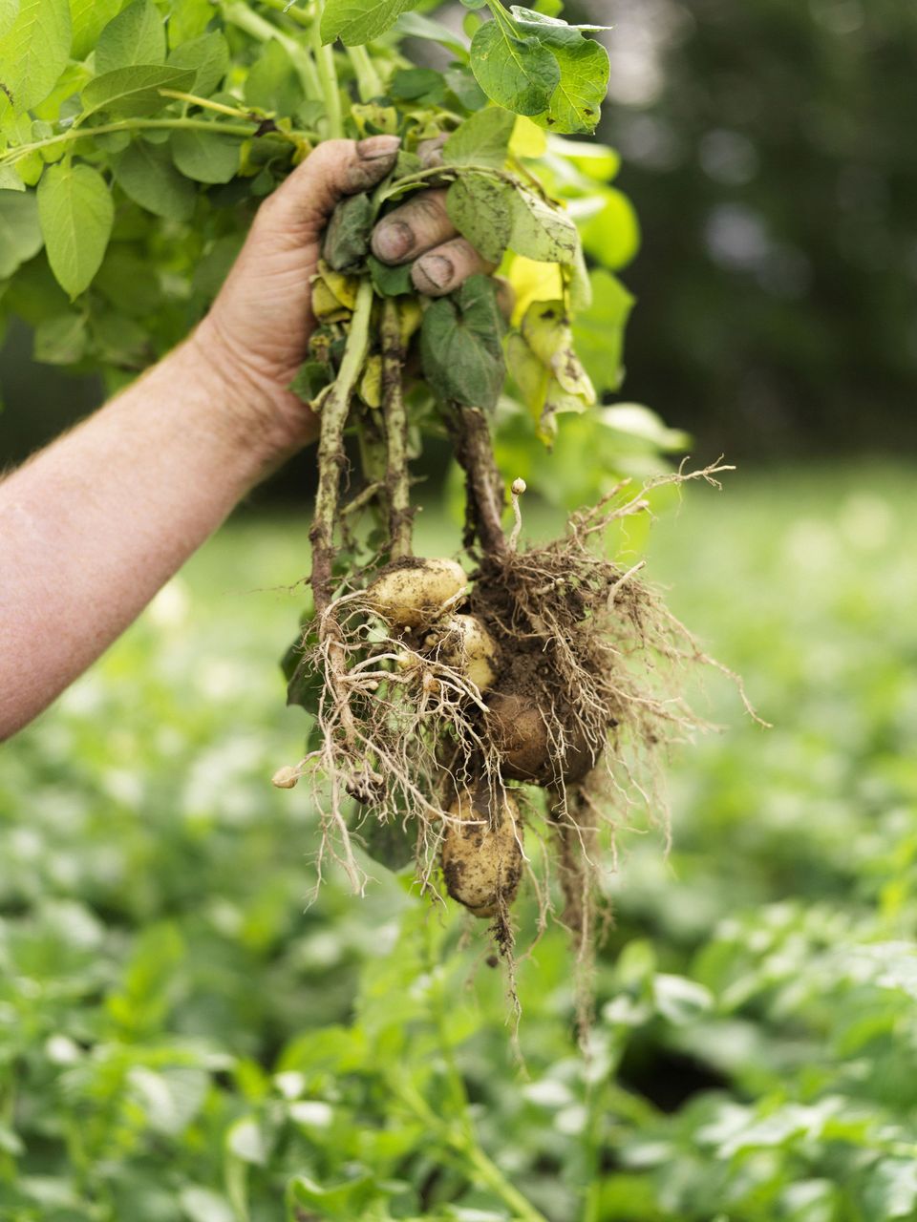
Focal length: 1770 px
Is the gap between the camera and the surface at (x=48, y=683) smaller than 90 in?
yep
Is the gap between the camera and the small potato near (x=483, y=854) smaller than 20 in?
nope
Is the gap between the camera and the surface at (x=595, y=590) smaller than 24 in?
nope
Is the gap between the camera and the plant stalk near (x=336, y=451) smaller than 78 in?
yep
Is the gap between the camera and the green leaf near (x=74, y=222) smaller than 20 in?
nope
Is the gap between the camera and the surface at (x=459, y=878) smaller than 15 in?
nope
